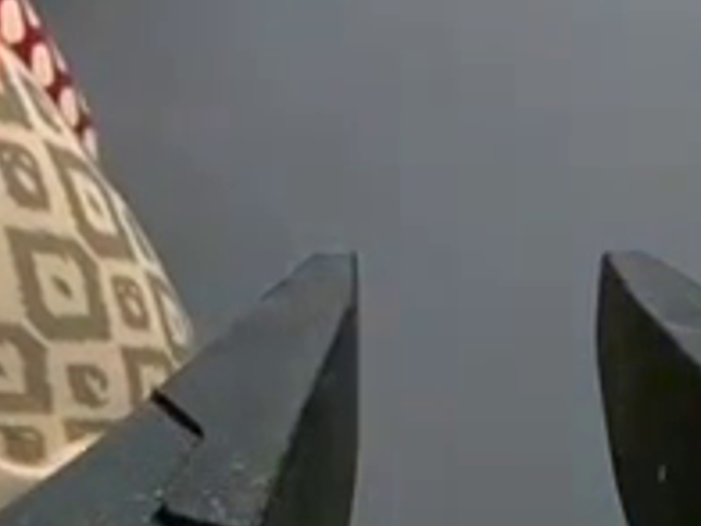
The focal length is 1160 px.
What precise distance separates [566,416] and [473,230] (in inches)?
2.23

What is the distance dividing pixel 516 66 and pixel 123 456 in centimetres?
26.0

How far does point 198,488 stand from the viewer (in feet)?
0.214

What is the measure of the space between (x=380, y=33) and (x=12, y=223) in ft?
0.535

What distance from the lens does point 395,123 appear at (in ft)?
1.043

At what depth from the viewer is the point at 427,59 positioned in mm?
329

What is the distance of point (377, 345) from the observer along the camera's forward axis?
280 mm

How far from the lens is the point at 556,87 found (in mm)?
306

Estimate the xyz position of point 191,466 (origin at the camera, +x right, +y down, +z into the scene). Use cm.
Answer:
(-0.9, 1.1, 6.7)

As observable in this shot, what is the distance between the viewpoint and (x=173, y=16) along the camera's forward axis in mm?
381

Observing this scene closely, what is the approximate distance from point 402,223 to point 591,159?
0.165ft

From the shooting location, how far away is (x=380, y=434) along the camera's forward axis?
26.6 cm

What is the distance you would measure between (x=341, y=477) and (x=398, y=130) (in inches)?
9.09

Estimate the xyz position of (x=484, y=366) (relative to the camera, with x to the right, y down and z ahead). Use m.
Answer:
(0.031, 0.023, 0.267)

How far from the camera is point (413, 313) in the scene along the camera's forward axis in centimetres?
28.2

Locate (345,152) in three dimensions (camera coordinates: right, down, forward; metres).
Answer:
(-0.001, -0.031, 0.318)

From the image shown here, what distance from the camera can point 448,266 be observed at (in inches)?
11.24
